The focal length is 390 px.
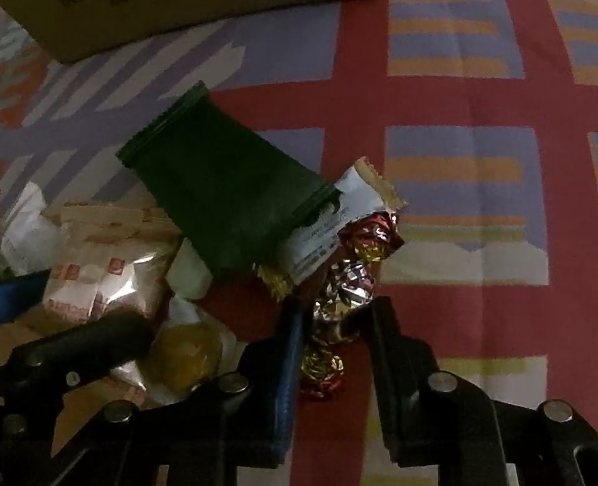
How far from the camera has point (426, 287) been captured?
0.126 metres

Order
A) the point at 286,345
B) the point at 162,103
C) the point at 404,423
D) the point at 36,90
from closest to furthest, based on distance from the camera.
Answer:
the point at 404,423
the point at 286,345
the point at 162,103
the point at 36,90

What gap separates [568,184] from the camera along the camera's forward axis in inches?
4.67

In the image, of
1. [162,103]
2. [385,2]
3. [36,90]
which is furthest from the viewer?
[36,90]

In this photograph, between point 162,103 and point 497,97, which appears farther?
point 162,103

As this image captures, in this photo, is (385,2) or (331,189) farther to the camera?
(385,2)

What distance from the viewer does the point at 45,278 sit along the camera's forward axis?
140mm

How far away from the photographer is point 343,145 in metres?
0.148

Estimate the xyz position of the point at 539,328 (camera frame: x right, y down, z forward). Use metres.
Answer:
(0.080, 0.031, 0.111)

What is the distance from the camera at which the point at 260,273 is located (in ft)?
0.450

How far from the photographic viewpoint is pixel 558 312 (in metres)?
0.110

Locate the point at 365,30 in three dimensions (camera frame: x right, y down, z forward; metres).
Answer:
(0.030, -0.100, 0.161)

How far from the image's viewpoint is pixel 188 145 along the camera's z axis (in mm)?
153

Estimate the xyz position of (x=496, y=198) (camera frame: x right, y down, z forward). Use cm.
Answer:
(7.1, -1.5, 12.6)

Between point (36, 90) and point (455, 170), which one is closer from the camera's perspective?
point (455, 170)

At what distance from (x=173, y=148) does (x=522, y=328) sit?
5.94 inches

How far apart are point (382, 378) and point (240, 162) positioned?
0.309 ft

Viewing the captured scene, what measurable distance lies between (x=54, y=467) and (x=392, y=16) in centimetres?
20.7

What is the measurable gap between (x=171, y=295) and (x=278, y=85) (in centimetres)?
10.2

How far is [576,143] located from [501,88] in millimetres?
39

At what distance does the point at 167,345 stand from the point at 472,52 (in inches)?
6.85

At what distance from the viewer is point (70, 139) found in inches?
7.89

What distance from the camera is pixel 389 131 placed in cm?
14.4
